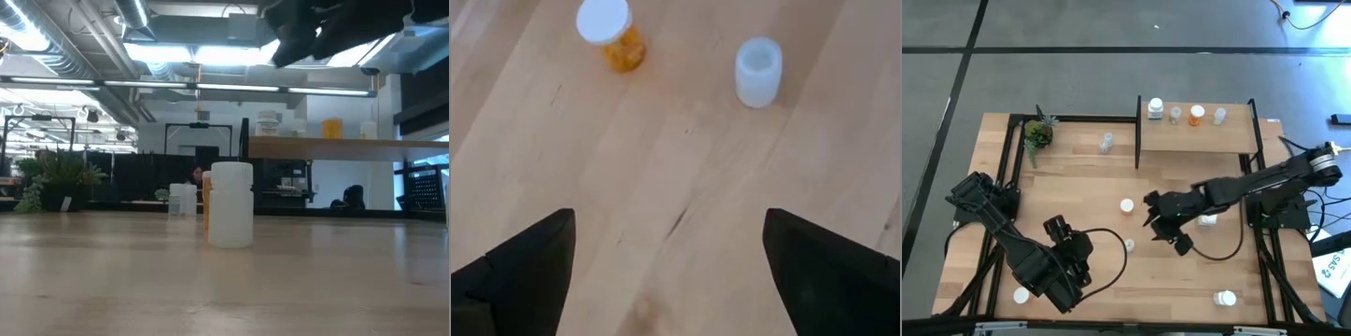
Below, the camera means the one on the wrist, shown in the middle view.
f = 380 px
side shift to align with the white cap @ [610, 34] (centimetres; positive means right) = -3
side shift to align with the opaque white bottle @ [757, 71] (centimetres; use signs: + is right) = 8
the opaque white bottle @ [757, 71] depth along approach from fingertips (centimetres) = 18
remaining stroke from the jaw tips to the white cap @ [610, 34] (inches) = 9
